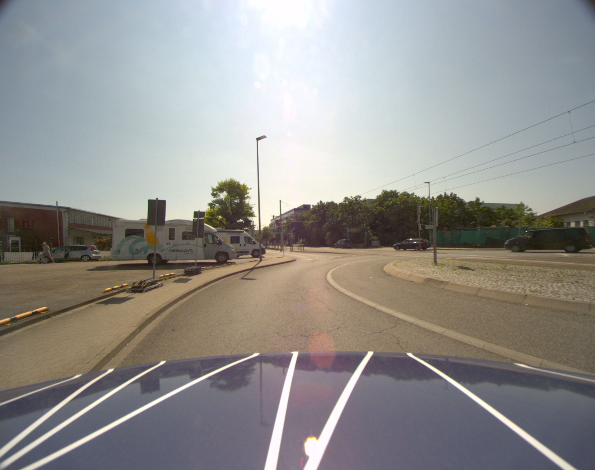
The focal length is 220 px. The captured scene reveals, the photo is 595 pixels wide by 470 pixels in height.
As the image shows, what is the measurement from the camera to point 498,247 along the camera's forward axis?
2486 centimetres

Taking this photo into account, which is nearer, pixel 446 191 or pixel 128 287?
pixel 128 287

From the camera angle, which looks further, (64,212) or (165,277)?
(64,212)

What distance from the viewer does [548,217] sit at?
36.8m

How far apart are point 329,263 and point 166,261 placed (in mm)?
10223

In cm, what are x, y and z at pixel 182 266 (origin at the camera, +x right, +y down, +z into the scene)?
(-721, 197, 1378)

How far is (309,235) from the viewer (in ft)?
224

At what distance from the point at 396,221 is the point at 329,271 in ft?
131

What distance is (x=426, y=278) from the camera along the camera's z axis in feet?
23.1

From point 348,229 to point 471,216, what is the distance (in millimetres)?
28236

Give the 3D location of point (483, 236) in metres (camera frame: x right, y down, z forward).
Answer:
(22.18, 0.26, 26.51)

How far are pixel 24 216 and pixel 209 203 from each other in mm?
25839

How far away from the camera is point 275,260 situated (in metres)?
18.4

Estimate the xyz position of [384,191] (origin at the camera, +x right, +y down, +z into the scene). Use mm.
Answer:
(18219, -9131, 47020)

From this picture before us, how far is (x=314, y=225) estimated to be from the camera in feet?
203

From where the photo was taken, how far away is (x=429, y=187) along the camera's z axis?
31279 mm

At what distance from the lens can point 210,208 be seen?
40295 mm

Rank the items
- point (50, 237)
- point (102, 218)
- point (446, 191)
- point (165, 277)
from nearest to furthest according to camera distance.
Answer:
point (165, 277), point (50, 237), point (102, 218), point (446, 191)

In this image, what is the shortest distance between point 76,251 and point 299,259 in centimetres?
1945

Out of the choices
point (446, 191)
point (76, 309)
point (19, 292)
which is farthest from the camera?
point (446, 191)

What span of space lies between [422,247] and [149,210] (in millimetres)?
28008

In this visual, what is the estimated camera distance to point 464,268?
9223 mm

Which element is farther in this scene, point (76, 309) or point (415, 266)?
point (415, 266)
